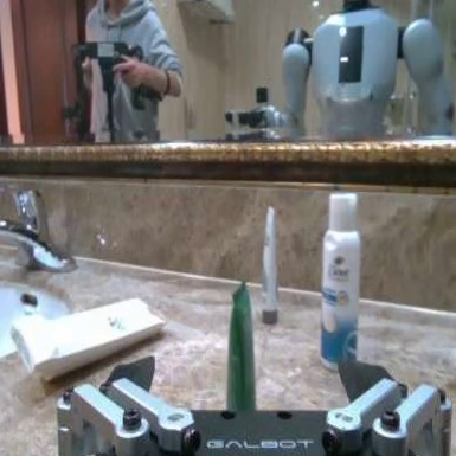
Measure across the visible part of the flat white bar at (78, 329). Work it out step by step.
Real size ≈ 15.8 cm
Endpoints: (20, 355), (143, 302)
Size in pixels = √((143 - 20)² + (355 - 302)²) = 134 px
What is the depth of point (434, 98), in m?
1.255
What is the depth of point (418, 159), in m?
0.511
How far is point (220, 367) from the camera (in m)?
0.422
